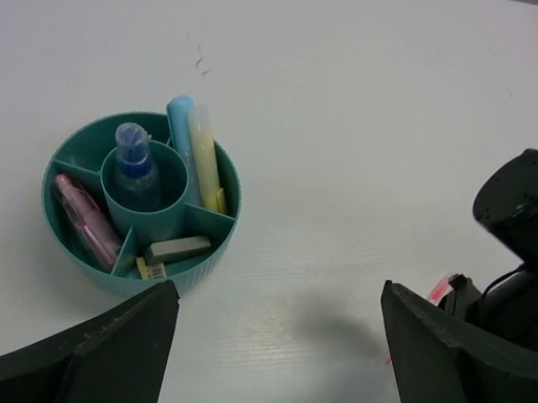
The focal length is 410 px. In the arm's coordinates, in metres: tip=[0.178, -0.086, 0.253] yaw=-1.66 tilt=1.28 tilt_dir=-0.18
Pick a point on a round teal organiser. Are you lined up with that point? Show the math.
Round teal organiser: pixel (84, 156)
Spot straight below the gripper: (210, 364)
Gap right in the picture ≈ -0.121 m
Gap up in the picture ≈ 0.156 m
Picture right, in the arm's axes = (cos(yaw), sin(yaw)) = (cos(-1.66), sin(-1.66)) = (-0.089, -0.996)
Picture up, in the arm's axes = (-sin(yaw), cos(yaw)) = (0.996, -0.089)
Move = gap right * picture right + gap up * picture up = -0.121 * (-0.089, -0.996) + 0.156 * (0.996, -0.089) = (0.166, 0.107) m
New position = tip + move = (0.178, -0.086) + (0.166, 0.107) = (0.344, 0.021) m
Length of the move = sqrt(0.166^2 + 0.107^2) = 0.197 m
Lined up (within 0.02 m)? 0.197 >= 0.02, so no
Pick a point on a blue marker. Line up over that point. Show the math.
Blue marker: pixel (180, 106)
Spot straight below the gripper: (210, 364)
Gap right in the picture ≈ -0.048 m
Gap up in the picture ≈ 0.181 m
Picture right, in the arm's axes = (cos(yaw), sin(yaw)) = (cos(-1.66), sin(-1.66)) = (-0.089, -0.996)
Picture up, in the arm's axes = (-sin(yaw), cos(yaw)) = (0.996, -0.089)
Move = gap right * picture right + gap up * picture up = -0.048 * (-0.089, -0.996) + 0.181 * (0.996, -0.089) = (0.185, 0.032) m
New position = tip + move = (0.178, -0.086) + (0.185, 0.032) = (0.363, -0.054) m
Length of the move = sqrt(0.185^2 + 0.032^2) = 0.188 m
Already lined up (within 0.02 m)? 0.188 >= 0.02, so no
